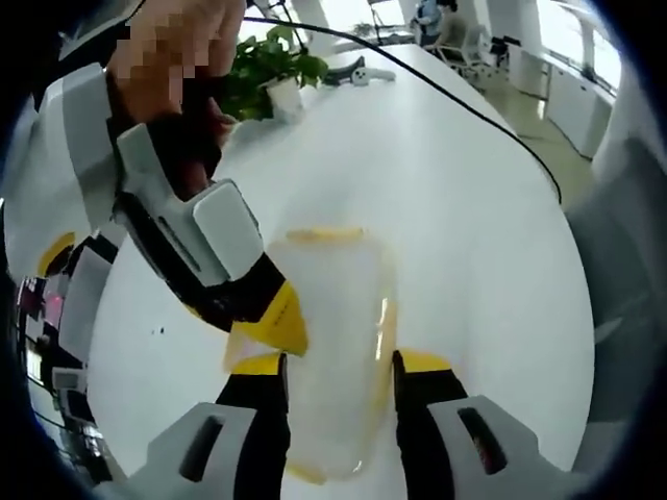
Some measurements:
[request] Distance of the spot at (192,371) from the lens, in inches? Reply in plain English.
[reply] 8.3 inches, roughly.
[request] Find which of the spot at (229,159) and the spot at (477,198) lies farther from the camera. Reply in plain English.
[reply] I think the spot at (229,159).
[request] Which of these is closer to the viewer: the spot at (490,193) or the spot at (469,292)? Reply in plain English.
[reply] I'd say the spot at (469,292).
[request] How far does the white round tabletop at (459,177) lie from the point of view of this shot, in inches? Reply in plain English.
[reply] I'd say 10.0 inches.
